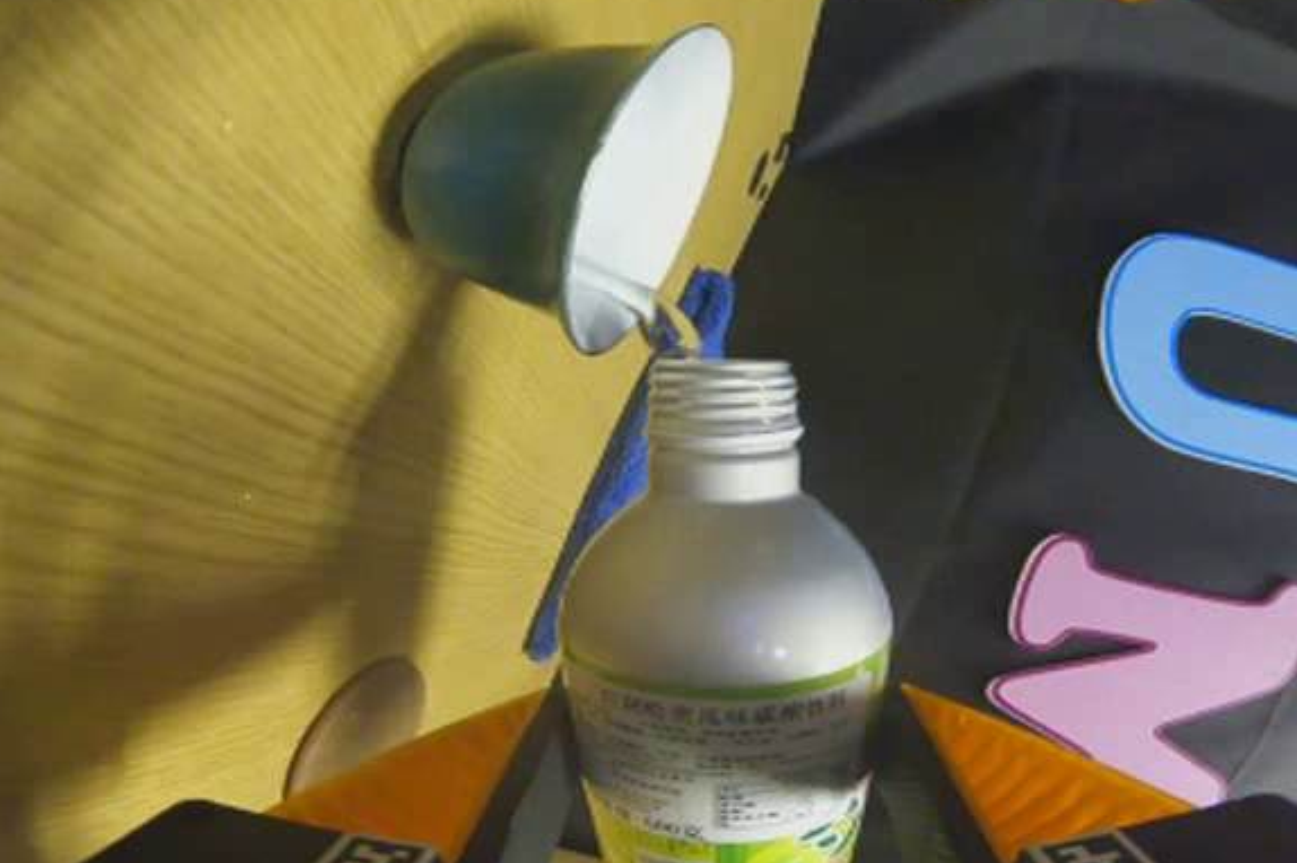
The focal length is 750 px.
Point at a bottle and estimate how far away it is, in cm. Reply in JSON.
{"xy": [726, 606], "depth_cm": 11.4}
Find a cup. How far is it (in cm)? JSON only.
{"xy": [566, 143], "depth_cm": 9.9}
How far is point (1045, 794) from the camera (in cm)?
9.7
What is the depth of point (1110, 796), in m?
0.094
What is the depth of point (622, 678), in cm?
11.8
